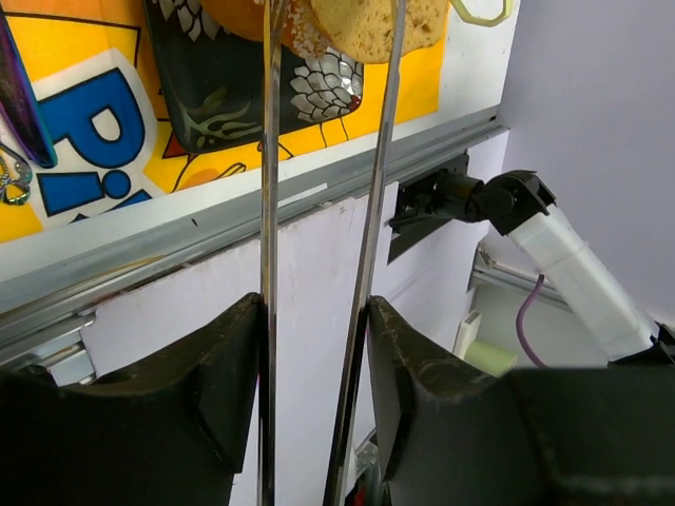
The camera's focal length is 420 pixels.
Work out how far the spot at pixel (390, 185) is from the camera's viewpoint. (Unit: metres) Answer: About 0.51 metres.
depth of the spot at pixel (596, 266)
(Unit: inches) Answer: About 19 inches.
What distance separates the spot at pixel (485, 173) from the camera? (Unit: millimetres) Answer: About 759 millimetres.
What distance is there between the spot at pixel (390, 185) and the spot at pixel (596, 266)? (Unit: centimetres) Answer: About 27 centimetres.
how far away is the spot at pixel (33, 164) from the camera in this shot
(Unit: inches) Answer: About 9 inches.
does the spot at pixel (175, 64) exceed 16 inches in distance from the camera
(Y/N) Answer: N.
